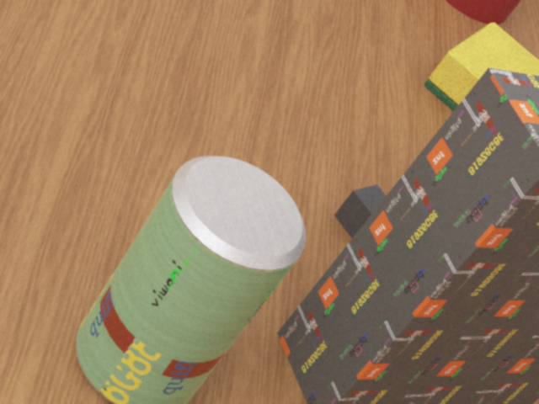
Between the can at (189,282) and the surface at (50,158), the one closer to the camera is the can at (189,282).
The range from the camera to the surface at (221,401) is 61.7 cm.
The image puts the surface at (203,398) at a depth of 61.3 cm.
